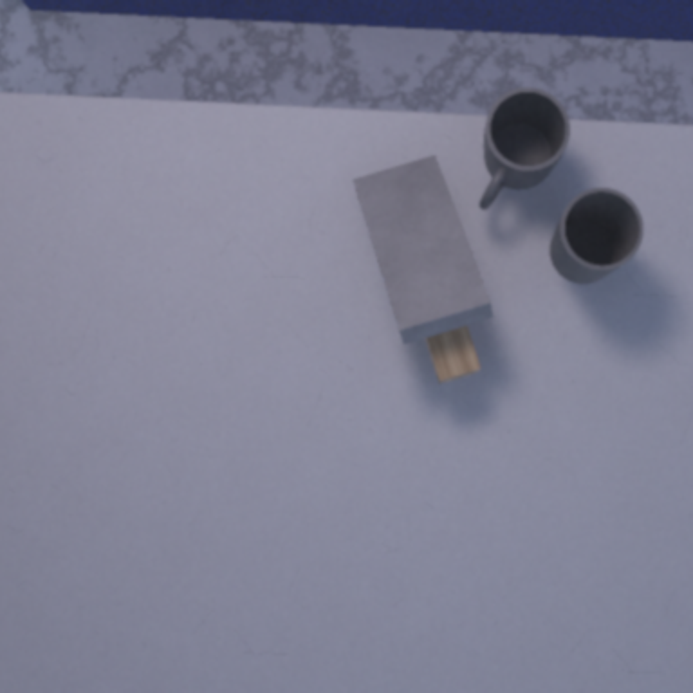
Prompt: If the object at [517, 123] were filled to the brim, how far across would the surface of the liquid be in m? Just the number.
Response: 0.073

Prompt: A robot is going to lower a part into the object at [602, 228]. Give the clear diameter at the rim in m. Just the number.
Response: 0.070

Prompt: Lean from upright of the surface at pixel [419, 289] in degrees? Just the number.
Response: 58

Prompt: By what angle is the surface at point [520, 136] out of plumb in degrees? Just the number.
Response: 90

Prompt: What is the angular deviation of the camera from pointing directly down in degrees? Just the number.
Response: 6

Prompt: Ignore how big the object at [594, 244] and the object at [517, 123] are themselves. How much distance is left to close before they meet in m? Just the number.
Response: 0.042

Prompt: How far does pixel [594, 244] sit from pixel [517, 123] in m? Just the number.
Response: 0.150

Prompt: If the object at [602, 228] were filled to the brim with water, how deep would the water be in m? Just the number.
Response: 0.129

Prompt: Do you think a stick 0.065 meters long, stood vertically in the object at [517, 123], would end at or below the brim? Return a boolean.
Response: true

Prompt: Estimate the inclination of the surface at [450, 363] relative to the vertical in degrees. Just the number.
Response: 89

